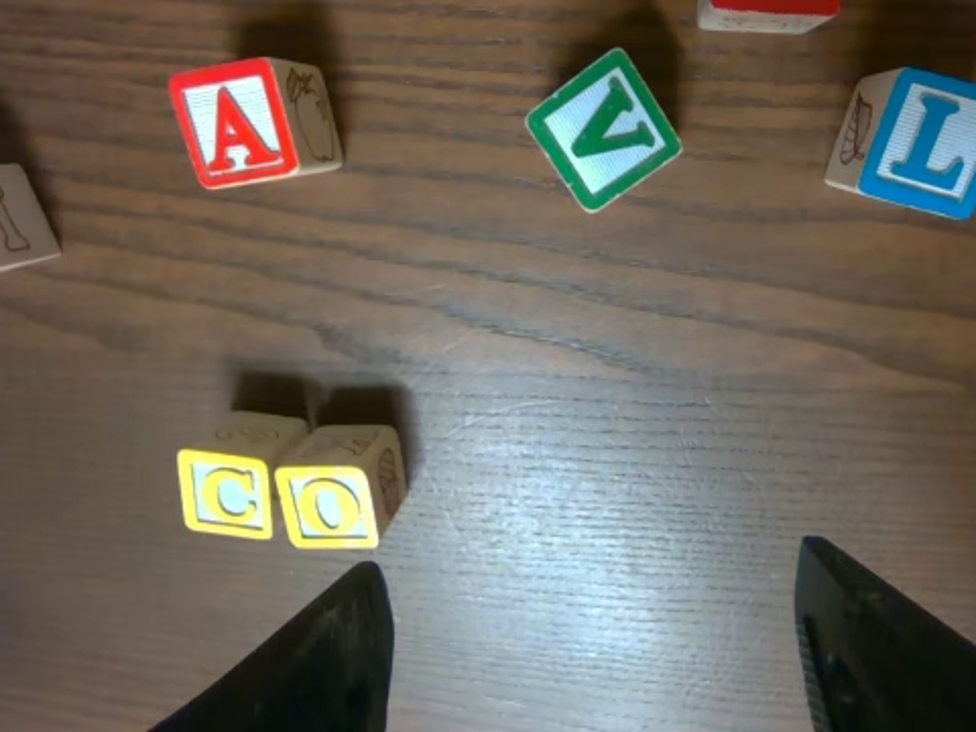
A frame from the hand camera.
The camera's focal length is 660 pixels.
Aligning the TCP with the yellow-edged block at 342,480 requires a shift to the left.
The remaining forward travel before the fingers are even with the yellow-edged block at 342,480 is 9.7 centimeters.
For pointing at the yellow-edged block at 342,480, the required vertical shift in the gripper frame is down.
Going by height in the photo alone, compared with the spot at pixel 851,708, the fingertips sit higher.
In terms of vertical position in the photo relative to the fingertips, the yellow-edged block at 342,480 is further up.
